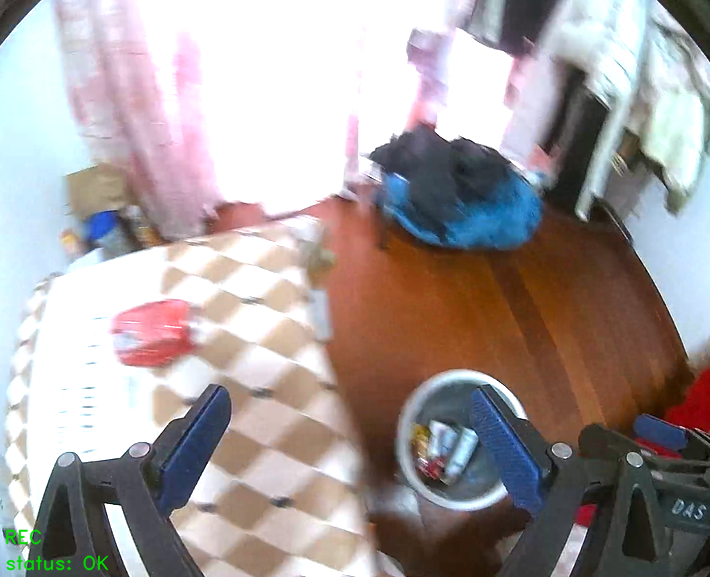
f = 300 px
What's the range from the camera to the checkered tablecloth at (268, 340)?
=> About 12.9 inches
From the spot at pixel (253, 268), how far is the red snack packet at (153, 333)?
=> About 6.4 inches
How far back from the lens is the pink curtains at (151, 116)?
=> About 21.9 inches
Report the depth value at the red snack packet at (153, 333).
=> About 10.4 inches
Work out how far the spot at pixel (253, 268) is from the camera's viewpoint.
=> About 15.2 inches
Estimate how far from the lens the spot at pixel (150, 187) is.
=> About 29.2 inches
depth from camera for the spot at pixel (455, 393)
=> About 21.6 inches
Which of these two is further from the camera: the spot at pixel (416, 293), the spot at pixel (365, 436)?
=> The spot at pixel (416, 293)
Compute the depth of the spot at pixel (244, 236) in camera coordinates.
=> About 16.5 inches
